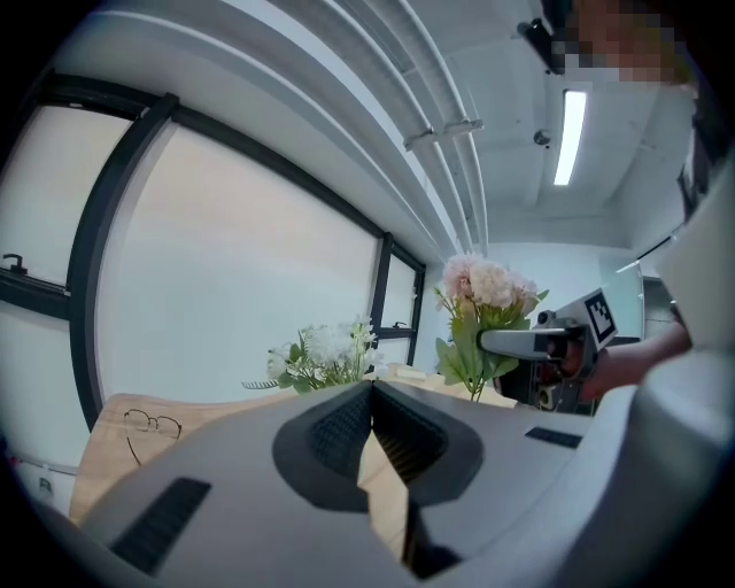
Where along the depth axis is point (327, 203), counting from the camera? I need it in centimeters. It's 104.9 centimeters away.
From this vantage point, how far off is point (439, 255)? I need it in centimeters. Depth: 180.8 centimeters.
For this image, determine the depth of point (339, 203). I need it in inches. Somewhere near 41.5 inches.
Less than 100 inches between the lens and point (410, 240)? yep
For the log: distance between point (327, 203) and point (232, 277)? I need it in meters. About 0.733 meters, straight-line.
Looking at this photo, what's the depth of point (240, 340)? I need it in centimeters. Its depth is about 70.8 centimeters.
